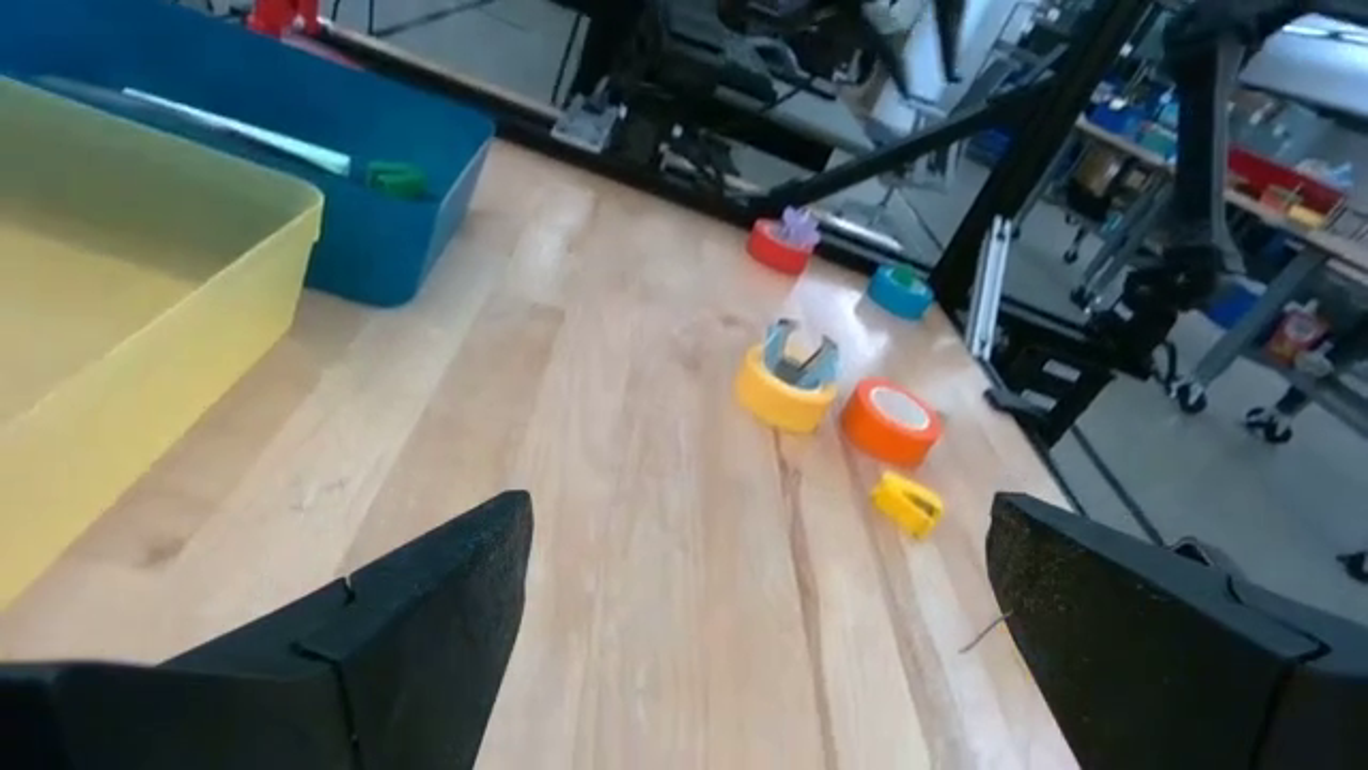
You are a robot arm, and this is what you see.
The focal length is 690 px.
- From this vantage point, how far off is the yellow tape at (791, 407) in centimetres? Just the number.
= 41.9
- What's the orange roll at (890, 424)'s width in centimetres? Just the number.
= 5.9
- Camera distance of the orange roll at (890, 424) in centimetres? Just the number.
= 43.3
